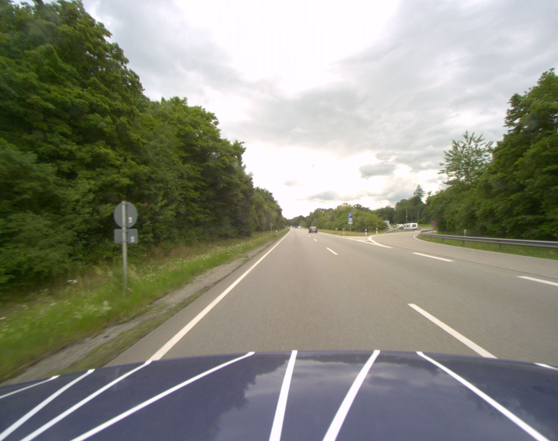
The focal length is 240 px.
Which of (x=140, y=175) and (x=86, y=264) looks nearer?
(x=86, y=264)

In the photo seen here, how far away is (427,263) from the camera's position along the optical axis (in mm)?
9499

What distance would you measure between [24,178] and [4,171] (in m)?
0.97

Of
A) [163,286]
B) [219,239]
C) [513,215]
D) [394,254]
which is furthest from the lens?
[219,239]

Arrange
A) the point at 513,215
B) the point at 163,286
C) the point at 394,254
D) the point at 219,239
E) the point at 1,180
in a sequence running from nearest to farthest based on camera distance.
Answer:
the point at 163,286 → the point at 1,180 → the point at 394,254 → the point at 513,215 → the point at 219,239

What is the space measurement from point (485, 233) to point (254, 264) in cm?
2102

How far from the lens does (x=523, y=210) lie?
14717 millimetres

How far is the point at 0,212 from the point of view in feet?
24.0

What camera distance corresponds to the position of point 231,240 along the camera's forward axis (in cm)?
2569

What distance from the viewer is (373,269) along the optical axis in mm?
8629

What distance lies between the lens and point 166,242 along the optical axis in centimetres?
1472

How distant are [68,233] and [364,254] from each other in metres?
12.8

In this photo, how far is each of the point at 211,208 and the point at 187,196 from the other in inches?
134

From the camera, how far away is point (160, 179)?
12.8 metres

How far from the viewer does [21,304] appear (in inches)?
270

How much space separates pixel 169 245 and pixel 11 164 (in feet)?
26.1

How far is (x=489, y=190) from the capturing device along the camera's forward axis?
2006cm

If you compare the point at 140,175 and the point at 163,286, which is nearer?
the point at 163,286

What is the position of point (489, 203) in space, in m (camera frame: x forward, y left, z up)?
(17.99, -16.49, 1.30)

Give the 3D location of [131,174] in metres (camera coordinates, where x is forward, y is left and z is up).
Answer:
(11.00, 6.29, 1.94)

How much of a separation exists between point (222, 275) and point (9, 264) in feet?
18.0

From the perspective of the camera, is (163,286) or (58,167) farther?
(58,167)

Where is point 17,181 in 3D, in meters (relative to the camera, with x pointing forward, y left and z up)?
(7.85, 7.74, 1.15)
